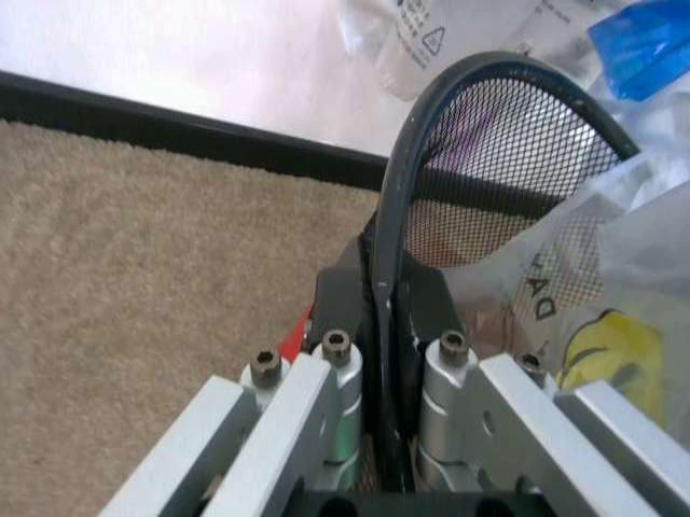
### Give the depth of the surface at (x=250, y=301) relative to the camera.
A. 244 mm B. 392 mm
B.

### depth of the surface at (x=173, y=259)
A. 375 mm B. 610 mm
A.

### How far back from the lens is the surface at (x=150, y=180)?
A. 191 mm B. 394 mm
B.

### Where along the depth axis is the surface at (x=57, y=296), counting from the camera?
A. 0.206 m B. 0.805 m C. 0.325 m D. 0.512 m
C.

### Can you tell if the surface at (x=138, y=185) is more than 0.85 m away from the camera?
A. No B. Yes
A.

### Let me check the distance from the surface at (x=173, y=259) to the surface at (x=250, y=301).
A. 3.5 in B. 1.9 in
A.

